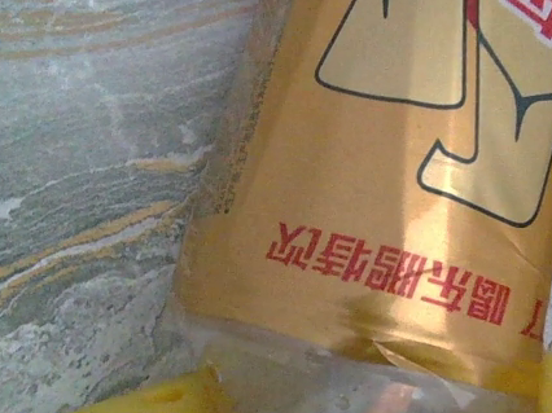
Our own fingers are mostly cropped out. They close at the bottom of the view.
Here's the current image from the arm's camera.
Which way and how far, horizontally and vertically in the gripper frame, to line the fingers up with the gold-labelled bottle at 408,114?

It's 0.8 centimetres to the right and 5.1 centimetres up in the gripper's frame.

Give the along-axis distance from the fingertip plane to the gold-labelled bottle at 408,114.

About 0.7 centimetres along the axis.

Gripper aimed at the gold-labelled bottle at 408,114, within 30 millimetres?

no

